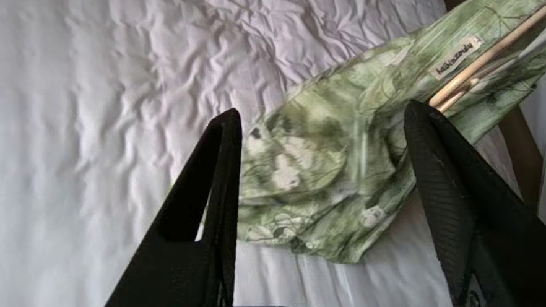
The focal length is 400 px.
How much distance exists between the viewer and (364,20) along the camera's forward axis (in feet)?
3.042

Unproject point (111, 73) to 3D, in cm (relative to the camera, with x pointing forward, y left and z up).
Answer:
(66.1, 26.7, 13.3)

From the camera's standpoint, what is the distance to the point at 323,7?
2.947 feet

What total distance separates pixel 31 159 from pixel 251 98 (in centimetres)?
36.6

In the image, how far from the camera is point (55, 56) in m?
0.636

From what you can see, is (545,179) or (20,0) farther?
(545,179)

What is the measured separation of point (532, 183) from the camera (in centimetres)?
138.0

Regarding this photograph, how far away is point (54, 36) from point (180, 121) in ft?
0.798

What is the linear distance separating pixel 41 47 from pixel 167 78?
0.649 ft

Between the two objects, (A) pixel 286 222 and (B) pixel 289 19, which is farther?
(B) pixel 289 19

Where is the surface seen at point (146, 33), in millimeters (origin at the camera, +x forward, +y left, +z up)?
(713, 228, 218)

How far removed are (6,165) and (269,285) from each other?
1.359 ft

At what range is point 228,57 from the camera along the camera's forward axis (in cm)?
75.9

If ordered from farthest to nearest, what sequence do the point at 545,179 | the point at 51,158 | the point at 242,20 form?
the point at 545,179
the point at 242,20
the point at 51,158

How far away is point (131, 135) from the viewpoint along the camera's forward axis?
63.8 cm

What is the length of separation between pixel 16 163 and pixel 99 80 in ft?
0.575

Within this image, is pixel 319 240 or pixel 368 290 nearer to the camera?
pixel 319 240

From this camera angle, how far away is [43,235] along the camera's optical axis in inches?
21.33

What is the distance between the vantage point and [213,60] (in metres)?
0.744

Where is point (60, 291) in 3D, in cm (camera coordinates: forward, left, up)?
(52.7, 27.3, -17.7)

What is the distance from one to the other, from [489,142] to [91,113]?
0.852 metres

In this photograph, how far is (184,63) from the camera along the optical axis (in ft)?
2.361

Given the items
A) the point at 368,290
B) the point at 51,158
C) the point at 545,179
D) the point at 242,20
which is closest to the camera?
the point at 51,158
